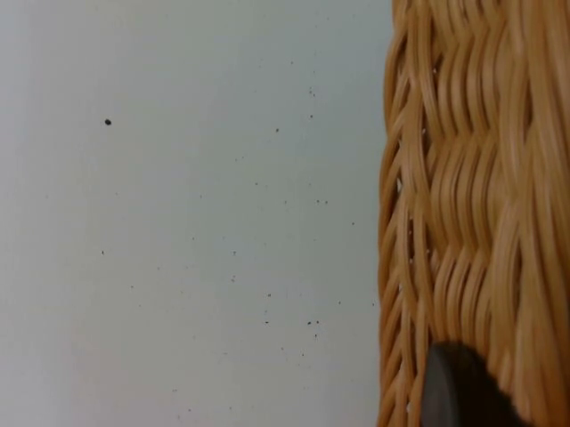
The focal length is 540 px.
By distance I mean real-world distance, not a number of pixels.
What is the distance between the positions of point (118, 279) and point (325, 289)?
9.4 cm

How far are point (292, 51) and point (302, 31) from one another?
0.01 meters

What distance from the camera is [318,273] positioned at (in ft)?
0.84

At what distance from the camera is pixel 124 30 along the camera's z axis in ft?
0.74

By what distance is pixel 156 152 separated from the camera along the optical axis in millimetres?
228

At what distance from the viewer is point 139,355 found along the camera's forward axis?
223mm

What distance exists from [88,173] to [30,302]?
5.4cm

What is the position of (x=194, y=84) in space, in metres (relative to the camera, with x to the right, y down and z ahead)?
(-0.040, -0.060, 0.236)

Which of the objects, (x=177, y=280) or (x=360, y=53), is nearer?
(x=177, y=280)

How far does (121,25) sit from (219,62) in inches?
1.66

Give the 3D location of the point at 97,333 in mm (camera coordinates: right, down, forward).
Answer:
(-75, 43, 217)

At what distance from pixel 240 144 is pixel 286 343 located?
9.3 centimetres

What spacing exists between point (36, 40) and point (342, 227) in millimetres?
151

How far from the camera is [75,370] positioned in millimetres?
213

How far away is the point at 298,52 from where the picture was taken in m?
0.26

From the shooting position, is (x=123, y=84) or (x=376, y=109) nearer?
(x=123, y=84)

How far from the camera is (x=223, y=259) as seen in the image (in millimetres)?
238

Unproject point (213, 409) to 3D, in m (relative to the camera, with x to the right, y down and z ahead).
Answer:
(-0.032, 0.079, 0.234)

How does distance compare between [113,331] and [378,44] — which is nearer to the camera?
[113,331]

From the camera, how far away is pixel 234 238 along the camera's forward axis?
24.1cm

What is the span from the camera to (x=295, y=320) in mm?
251
